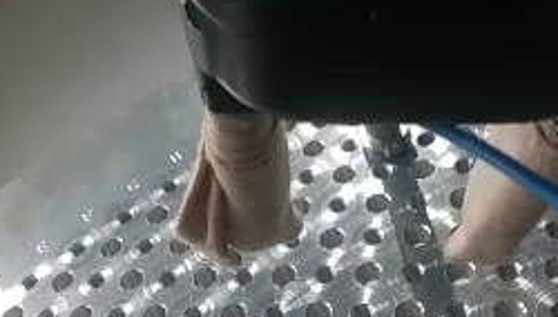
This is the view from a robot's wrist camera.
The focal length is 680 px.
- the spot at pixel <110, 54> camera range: 172.2 cm
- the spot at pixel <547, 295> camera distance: 18.1 cm
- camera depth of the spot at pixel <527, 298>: 18.3 cm
